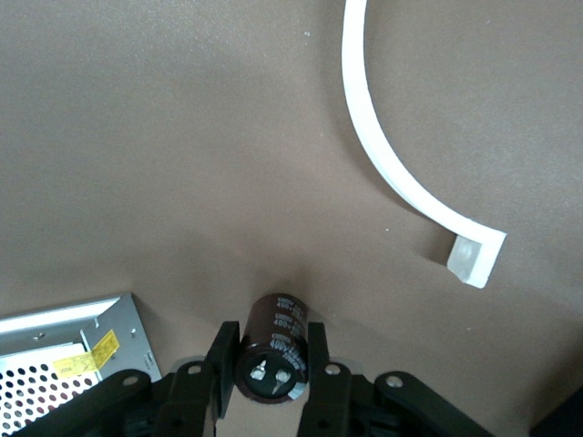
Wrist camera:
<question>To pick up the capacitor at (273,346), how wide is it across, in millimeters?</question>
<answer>Looks like 26 millimeters.</answer>
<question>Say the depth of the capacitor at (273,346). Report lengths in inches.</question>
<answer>I'd say 5.3 inches.</answer>
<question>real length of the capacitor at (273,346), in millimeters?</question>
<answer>Roughly 51 millimeters at its longest.</answer>
